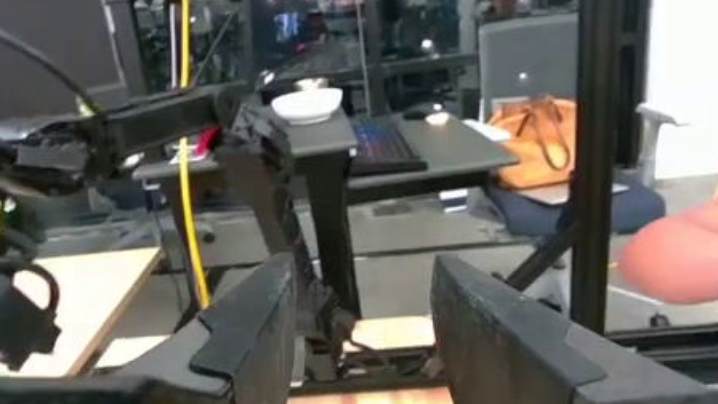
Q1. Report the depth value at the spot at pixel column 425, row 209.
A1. 3.11 m

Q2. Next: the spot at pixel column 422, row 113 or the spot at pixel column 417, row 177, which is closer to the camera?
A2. The spot at pixel column 417, row 177

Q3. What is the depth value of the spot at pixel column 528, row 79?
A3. 1.97 m

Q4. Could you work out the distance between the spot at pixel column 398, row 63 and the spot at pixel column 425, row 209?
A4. 0.92 m

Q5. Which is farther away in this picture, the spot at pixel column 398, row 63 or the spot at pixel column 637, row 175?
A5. The spot at pixel column 398, row 63

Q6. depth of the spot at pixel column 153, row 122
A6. 0.42 m

